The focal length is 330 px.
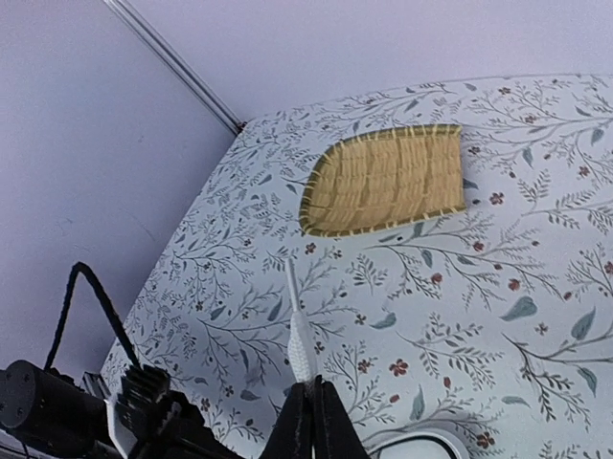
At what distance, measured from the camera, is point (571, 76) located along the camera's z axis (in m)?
0.317

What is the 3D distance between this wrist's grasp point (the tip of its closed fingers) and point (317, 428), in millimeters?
24

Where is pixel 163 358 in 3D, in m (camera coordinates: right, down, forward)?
(-0.233, 0.210, 0.462)

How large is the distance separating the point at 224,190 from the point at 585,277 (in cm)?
61.2

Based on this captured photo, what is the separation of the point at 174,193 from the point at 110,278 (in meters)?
0.256

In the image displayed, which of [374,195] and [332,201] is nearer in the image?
[374,195]

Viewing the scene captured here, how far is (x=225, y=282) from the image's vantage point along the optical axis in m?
0.480

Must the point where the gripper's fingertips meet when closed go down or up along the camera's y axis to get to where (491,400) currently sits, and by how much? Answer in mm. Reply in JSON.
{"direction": "down", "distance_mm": 86}

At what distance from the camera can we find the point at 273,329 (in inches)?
14.83

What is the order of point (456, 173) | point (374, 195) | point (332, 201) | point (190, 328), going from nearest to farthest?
point (456, 173) → point (374, 195) → point (332, 201) → point (190, 328)

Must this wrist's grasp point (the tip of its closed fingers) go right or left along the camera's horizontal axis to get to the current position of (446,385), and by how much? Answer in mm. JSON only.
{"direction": "right", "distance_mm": 116}

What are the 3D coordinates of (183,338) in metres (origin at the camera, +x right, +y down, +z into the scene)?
(-0.193, 0.171, 0.461)

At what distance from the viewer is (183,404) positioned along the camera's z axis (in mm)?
233

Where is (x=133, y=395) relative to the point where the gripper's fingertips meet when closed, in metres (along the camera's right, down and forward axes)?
(-0.101, 0.043, 0.057)

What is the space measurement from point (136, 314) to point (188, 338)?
0.210m

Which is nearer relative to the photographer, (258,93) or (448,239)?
(448,239)

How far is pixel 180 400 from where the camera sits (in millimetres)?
233

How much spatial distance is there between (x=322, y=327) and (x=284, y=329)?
0.051m

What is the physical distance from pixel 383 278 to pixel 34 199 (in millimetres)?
663

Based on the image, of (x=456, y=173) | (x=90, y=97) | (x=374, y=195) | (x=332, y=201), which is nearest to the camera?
(x=456, y=173)

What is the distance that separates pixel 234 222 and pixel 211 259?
0.076m

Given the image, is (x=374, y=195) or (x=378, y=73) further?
(x=378, y=73)

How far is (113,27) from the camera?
556mm

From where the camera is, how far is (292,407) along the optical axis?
0.076m

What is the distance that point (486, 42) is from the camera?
1.196 feet

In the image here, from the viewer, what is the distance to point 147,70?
64.3 cm

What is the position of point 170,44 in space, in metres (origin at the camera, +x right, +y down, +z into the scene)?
(-0.324, -0.434, 0.643)
